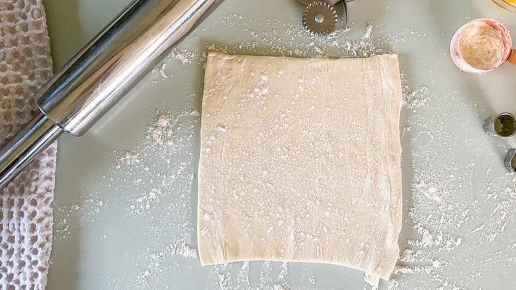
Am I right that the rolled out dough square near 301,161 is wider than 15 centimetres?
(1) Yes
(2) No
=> 1
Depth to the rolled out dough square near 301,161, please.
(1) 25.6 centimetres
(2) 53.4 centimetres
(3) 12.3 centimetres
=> 2
